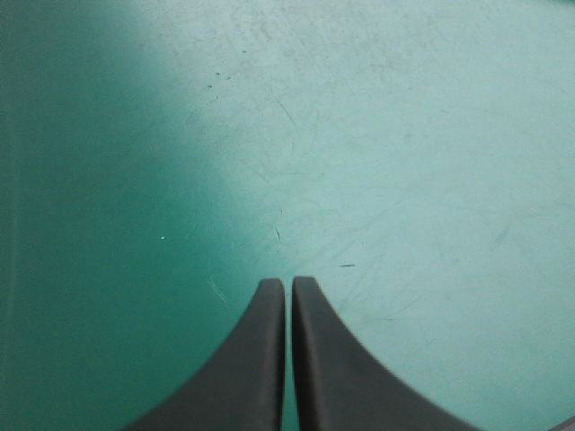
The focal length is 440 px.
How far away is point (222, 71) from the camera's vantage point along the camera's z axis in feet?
1.192

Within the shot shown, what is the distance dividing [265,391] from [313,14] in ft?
1.181

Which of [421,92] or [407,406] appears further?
[421,92]

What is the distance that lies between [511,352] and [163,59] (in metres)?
0.329

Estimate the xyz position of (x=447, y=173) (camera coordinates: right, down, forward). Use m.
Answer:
(0.112, -0.014, 0.306)

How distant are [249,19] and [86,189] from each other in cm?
19.4

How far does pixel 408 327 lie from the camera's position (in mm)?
268

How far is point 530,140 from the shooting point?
309mm

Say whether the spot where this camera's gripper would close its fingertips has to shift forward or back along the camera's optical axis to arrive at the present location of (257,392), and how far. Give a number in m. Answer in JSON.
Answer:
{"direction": "back", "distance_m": 0.053}

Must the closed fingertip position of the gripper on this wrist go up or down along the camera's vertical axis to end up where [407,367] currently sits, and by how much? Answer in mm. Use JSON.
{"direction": "down", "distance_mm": 70}

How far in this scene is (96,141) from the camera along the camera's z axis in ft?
1.140

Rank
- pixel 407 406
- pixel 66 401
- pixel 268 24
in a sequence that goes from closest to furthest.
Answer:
pixel 407 406
pixel 66 401
pixel 268 24

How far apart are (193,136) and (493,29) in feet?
0.814

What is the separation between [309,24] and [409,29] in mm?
81

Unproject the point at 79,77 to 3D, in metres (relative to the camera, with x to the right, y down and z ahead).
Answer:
(-0.171, -0.097, 0.376)

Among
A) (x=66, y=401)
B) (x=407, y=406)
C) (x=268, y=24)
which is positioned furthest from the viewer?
(x=268, y=24)

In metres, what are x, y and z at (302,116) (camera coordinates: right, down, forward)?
(0.014, -0.059, 0.338)

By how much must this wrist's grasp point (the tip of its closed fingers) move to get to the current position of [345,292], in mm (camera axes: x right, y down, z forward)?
(37, 31, 160)

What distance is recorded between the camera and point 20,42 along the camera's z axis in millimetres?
399

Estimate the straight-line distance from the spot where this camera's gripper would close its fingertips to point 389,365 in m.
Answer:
0.167

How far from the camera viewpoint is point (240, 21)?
1.257ft

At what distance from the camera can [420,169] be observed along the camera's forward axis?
30.9 cm

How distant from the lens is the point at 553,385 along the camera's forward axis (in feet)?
0.811

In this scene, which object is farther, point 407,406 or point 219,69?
point 219,69

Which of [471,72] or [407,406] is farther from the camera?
[471,72]

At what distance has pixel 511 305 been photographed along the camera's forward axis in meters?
0.267

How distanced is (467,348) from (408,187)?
0.107m
